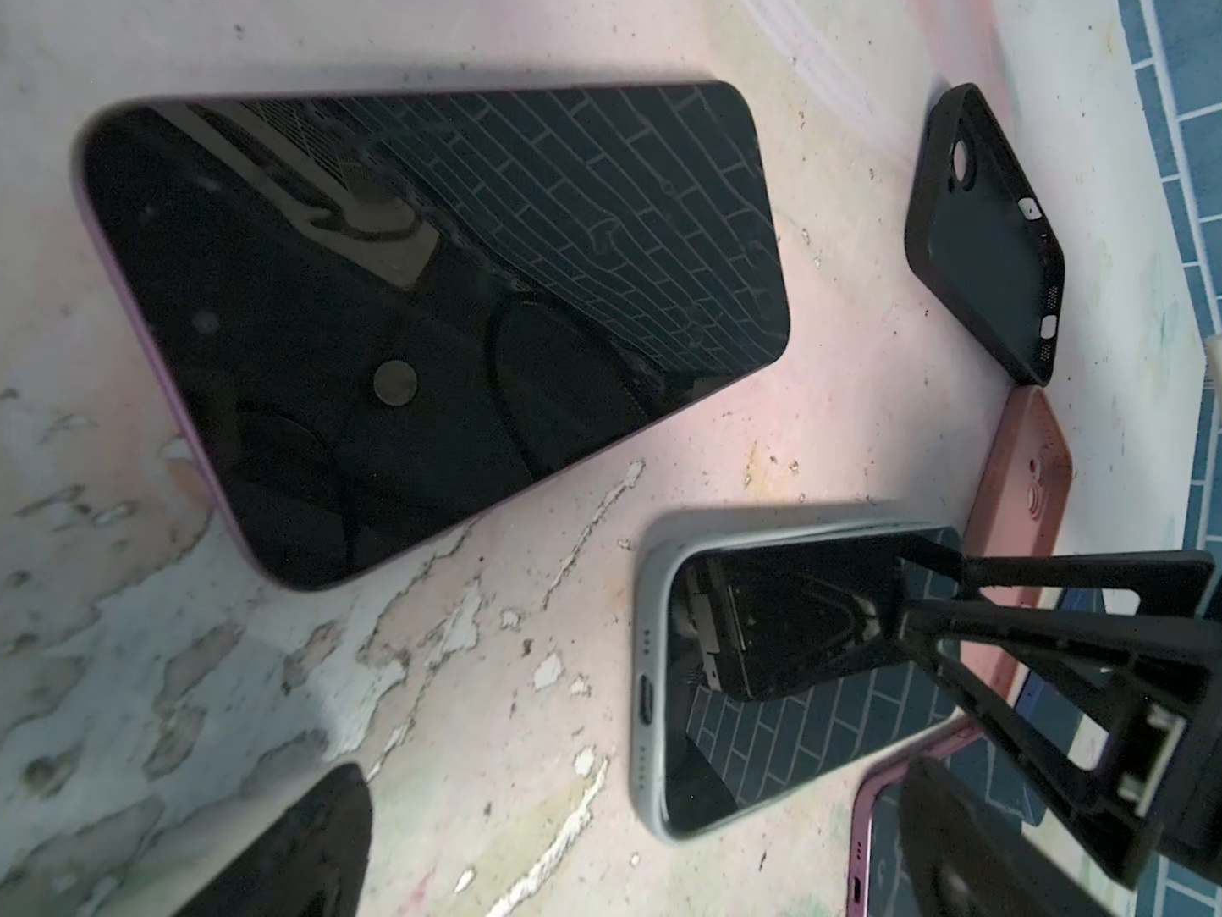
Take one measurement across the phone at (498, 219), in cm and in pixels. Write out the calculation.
True size ~ 14.3 cm
Opposite edges: (158, 376), (747, 106)
Size in pixels = sqrt((747 - 158)**2 + (376 - 106)**2) = 648 px
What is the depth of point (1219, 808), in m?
0.115
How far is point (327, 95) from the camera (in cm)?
10.1
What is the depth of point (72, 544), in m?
0.083
